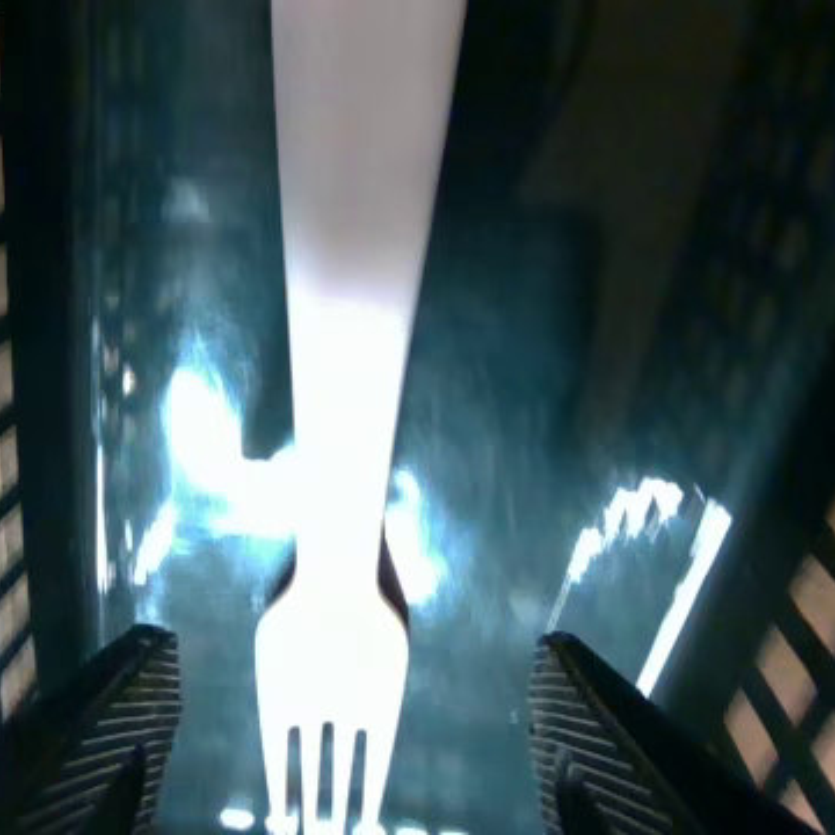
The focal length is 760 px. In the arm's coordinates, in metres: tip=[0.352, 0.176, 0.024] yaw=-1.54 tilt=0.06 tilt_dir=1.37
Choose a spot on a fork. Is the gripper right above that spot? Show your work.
Fork: at (365, 49)
Going straight down, the gripper lands at: (359, 571)
Offset right in the image: about 0.000 m
Offset up in the image: about 0.073 m
Image right, in the arm's axes = (cos(yaw), sin(yaw)) = (cos(-1.54), sin(-1.54)) = (0.031, -1.000)
Image up, in the arm's axes = (-sin(yaw), cos(yaw)) = (1.000, 0.031)
Move = offset right * image right + offset up * image up = 0.000 * (0.031, -1.000) + 0.073 * (1.000, 0.031) = (0.073, 0.002) m
Goal = tip + move = (0.352, 0.176) + (0.073, 0.002) = (0.425, 0.178) m
Length of the move = sqrt(0.073^2 + 0.002^2) = 0.073 m
Lined up (within 0.02 m)? 0.073 >= 0.02, so no
